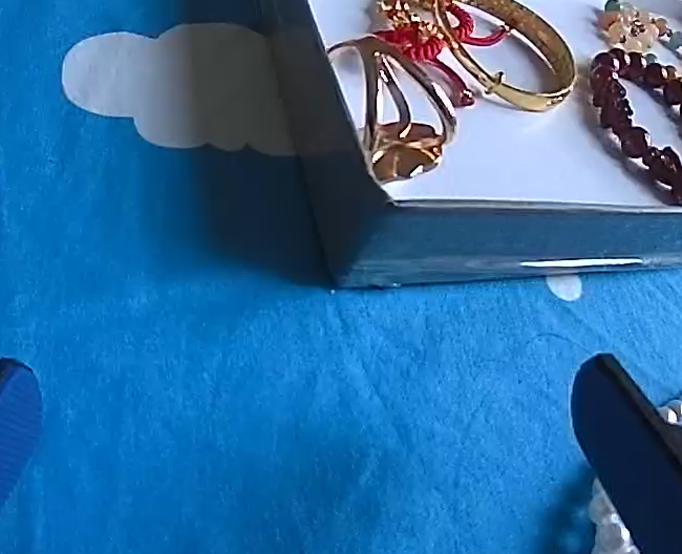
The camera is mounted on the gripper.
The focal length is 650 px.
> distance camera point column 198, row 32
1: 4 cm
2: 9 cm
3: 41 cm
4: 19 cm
4
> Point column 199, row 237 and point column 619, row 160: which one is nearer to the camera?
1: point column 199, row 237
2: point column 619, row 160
1
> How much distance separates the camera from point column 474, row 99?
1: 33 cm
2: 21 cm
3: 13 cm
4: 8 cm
2
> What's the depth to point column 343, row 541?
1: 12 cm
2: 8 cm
1
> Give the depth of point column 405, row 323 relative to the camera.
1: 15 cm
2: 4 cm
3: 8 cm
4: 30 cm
1
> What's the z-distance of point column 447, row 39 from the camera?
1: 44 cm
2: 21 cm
2
